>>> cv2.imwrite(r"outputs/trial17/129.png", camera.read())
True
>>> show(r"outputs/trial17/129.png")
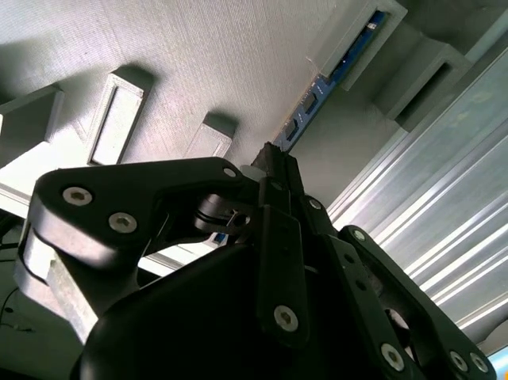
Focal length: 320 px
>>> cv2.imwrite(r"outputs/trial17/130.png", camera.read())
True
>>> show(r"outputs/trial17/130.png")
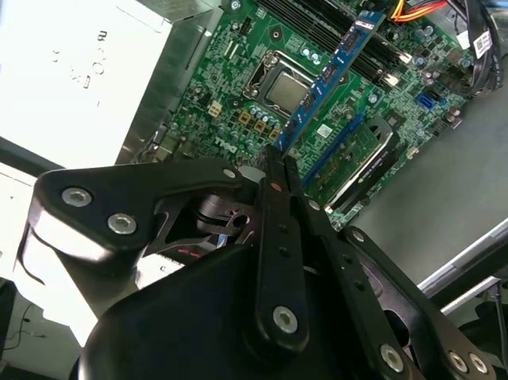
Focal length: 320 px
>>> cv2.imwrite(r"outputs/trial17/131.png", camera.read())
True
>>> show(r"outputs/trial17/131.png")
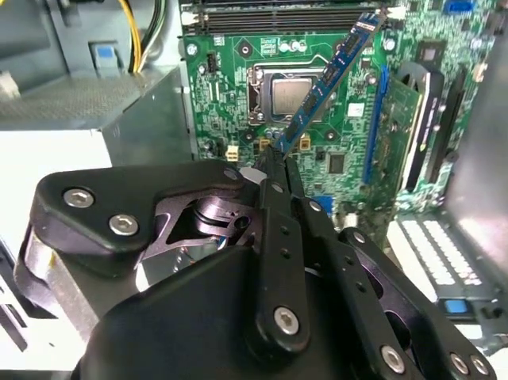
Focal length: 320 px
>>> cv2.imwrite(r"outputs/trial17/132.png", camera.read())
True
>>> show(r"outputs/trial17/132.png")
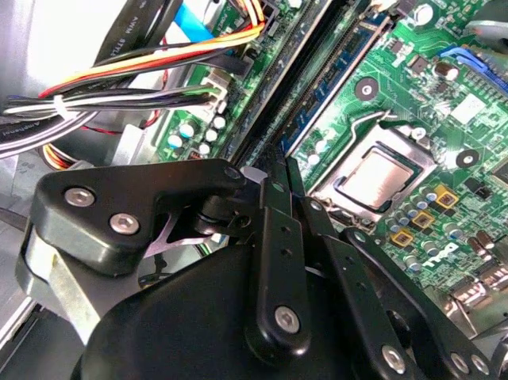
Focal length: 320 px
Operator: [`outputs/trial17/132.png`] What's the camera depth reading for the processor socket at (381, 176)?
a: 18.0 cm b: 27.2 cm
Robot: a
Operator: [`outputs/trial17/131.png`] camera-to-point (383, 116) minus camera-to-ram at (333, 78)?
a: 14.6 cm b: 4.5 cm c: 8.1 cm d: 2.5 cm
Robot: c
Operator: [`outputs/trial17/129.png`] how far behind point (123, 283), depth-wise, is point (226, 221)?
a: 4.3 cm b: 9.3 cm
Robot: a
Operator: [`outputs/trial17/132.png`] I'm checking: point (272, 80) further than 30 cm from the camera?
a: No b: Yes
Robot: a
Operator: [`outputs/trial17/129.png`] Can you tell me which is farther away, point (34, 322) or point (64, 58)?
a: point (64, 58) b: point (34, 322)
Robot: b
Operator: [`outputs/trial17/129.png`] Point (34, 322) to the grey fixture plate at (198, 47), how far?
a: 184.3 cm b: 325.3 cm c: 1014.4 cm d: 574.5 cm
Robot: a
